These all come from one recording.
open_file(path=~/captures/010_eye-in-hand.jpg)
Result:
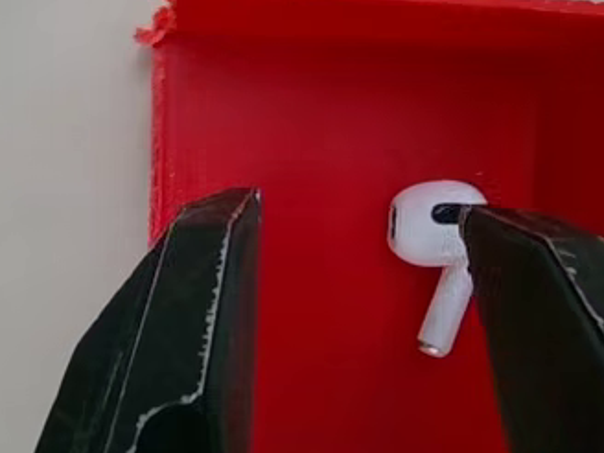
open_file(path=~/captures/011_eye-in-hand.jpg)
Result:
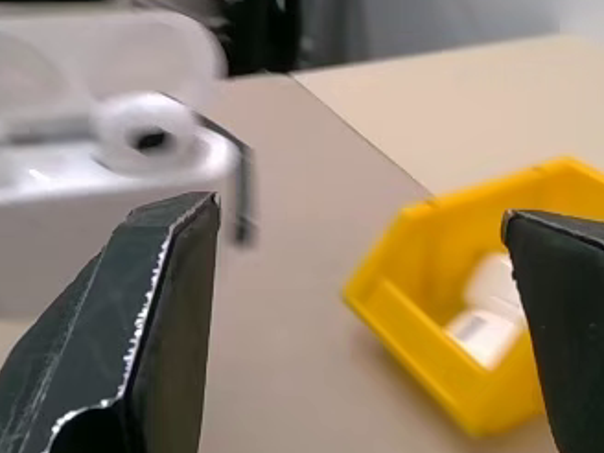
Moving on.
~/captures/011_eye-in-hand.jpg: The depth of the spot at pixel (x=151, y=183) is 14 cm.
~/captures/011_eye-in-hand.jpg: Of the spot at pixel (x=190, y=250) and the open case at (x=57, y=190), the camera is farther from the open case at (x=57, y=190).
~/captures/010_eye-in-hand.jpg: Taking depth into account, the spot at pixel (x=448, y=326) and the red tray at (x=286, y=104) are 5 cm apart.
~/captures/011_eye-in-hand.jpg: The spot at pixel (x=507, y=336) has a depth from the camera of 36 cm.
